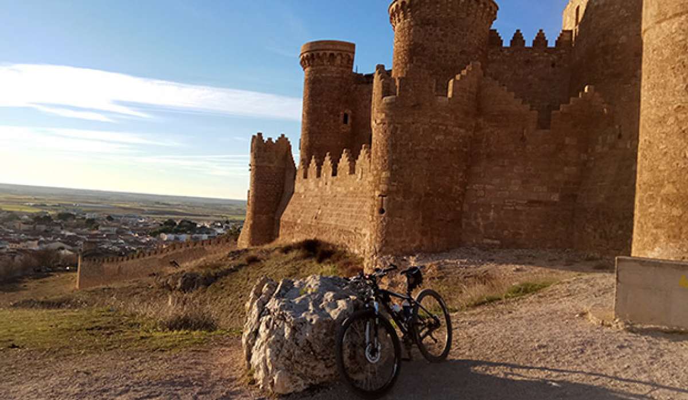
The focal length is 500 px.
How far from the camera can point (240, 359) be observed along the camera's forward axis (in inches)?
259

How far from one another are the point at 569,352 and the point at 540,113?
16.0m

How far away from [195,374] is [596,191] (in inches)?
460

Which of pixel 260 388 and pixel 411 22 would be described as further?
pixel 411 22

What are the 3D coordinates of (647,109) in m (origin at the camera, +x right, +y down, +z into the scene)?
(5.61, -1.67, 9.35)

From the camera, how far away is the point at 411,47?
19750mm

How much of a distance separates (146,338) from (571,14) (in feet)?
66.1

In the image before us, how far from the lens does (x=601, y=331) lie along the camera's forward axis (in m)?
6.71

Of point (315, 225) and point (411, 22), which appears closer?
point (411, 22)

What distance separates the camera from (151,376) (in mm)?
6000

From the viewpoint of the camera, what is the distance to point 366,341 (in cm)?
530

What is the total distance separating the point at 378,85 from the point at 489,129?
3.59m

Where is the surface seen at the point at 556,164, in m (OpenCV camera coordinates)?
(6.07, -1.01, 14.43)

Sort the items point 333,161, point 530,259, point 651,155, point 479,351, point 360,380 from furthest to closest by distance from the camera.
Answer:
point 333,161 > point 530,259 > point 651,155 > point 479,351 > point 360,380

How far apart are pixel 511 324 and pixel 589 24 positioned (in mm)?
15178

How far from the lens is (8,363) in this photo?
22.3 feet

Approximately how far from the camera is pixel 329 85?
29562 millimetres

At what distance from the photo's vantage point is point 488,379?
542 centimetres

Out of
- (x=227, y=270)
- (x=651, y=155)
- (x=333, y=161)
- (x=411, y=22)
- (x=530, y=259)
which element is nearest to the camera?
(x=651, y=155)

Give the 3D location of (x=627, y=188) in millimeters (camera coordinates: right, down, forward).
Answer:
(7228, -285, 12867)

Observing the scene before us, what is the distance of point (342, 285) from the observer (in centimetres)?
642

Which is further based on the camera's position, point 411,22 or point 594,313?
point 411,22

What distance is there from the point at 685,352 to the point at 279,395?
4.73 meters
